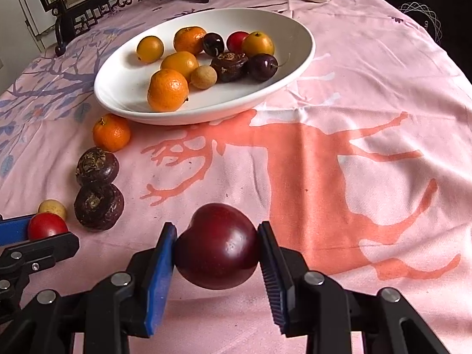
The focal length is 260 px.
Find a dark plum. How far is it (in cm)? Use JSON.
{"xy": [217, 252], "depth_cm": 10.3}
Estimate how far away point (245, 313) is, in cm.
12.3
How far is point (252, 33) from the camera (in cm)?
25.4
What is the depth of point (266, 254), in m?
0.10
